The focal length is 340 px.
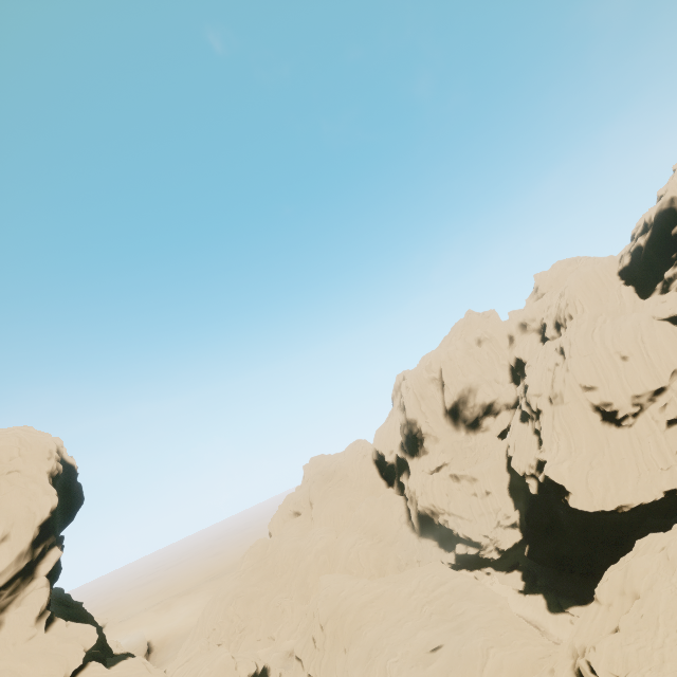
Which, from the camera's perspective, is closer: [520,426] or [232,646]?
[520,426]

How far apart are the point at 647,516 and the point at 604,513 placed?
18.2 ft

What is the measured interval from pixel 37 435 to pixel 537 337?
79137mm

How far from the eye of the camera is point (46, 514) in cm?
2802

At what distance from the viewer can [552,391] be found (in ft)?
172

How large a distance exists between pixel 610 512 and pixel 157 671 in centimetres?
5354

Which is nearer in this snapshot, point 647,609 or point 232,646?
point 647,609

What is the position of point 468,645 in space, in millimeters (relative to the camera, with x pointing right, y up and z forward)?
(14021, -33249, 36625)

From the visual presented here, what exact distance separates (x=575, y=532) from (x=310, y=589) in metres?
51.6

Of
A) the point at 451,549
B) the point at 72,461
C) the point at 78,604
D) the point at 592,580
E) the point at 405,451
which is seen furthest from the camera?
the point at 405,451

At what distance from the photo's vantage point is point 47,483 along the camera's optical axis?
98.3 feet

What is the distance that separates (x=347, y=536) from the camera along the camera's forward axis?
7569cm

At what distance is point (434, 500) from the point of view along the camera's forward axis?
211ft

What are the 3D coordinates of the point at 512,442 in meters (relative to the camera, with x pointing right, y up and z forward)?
(30.54, -18.29, 59.41)

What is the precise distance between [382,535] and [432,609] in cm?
3338

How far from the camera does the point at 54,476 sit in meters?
32.4

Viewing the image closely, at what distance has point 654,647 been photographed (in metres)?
17.9

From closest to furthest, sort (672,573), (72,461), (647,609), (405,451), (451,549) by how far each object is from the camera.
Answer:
(647,609), (672,573), (72,461), (451,549), (405,451)

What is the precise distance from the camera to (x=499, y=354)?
77250 mm

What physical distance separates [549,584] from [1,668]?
211 ft

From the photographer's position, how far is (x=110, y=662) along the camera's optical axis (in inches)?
1332

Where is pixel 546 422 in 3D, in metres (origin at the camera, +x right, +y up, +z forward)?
(31.53, -12.76, 51.34)

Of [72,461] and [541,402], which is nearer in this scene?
[72,461]
